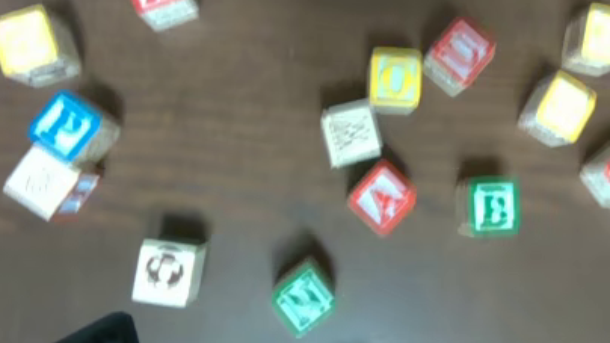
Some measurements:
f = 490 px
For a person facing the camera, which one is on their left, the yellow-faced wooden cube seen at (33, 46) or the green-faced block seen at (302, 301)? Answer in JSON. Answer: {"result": "the green-faced block"}
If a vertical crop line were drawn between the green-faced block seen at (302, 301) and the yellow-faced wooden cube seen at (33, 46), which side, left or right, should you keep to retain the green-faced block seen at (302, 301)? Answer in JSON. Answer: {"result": "right"}
